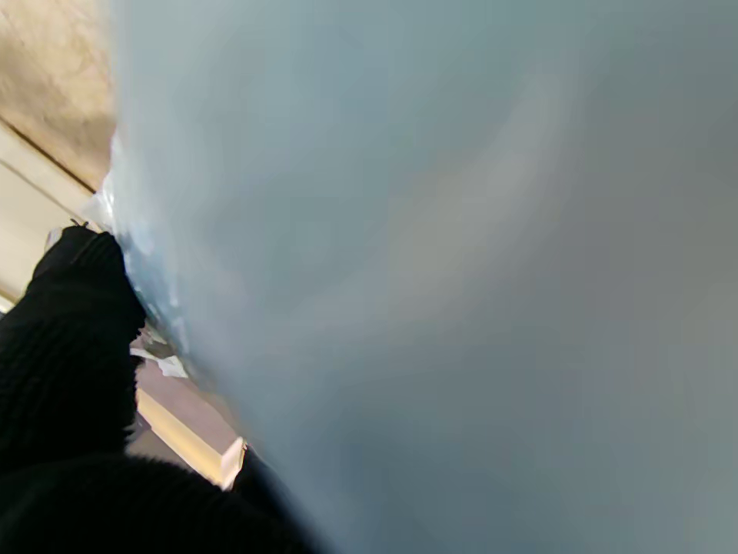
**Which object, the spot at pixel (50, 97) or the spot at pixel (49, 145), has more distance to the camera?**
The spot at pixel (49, 145).

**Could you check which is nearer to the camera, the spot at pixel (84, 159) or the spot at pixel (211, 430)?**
The spot at pixel (84, 159).

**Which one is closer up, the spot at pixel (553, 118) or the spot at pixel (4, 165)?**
The spot at pixel (553, 118).

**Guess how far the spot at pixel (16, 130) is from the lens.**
~37.6 centimeters.

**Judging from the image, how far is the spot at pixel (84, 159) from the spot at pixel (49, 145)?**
~4.3 centimeters.

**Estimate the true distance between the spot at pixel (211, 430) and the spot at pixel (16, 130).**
~36.8 centimeters.

